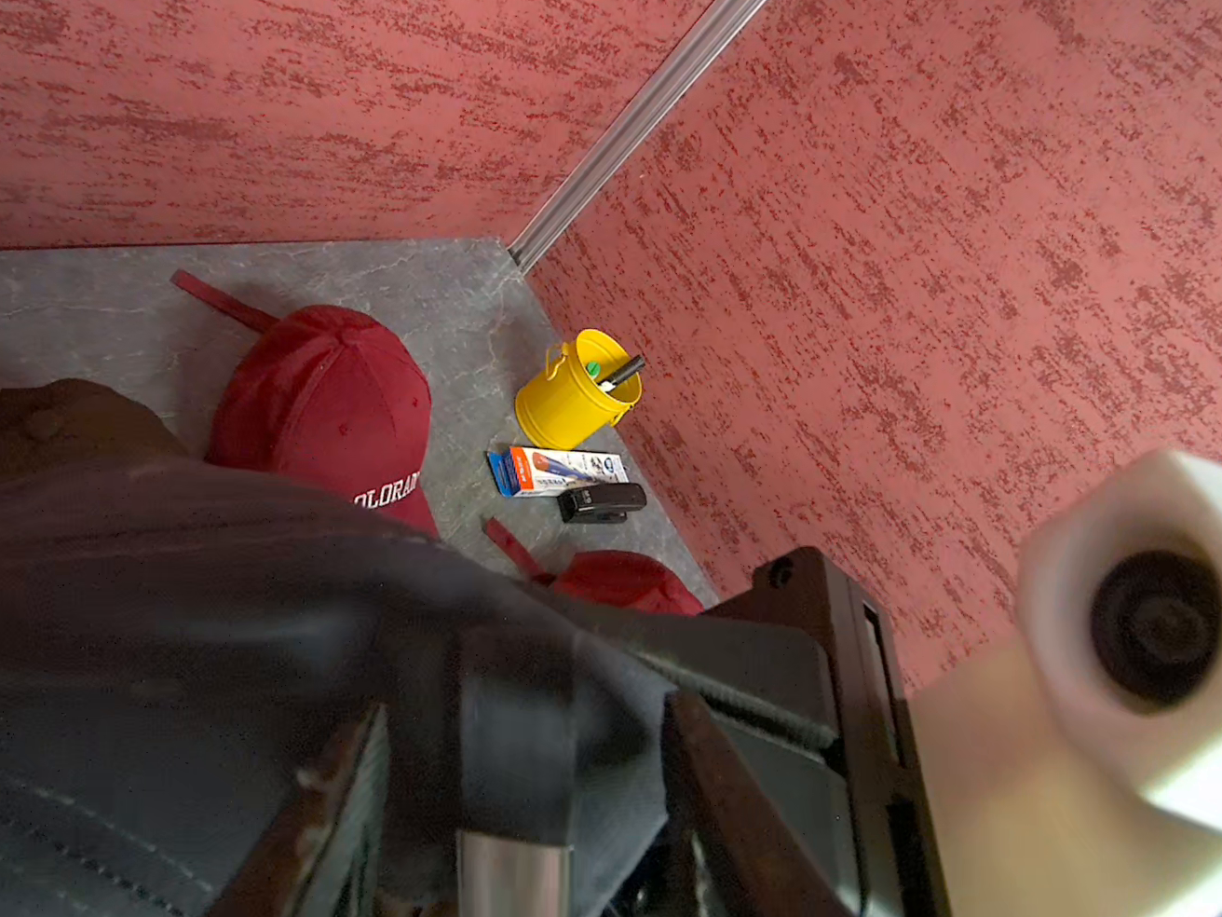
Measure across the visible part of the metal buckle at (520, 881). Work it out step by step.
True size: about 1.6 cm
Opposite edges: (457, 881), (570, 881)
Size in the image = 570 - 457 = 113 px
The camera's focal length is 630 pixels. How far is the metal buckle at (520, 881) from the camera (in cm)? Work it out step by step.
Depth = focal length * true size / size in the image = 630 * 1.6 / 113 = 8.9 cm
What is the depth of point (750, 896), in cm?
6.1
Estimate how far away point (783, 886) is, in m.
0.061
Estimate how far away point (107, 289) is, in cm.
50.5
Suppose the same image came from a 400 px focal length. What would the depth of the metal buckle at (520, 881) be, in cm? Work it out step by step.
Depth = focal length * true size / size in the image = 400 * 1.6 / 113 = 5.7 cm
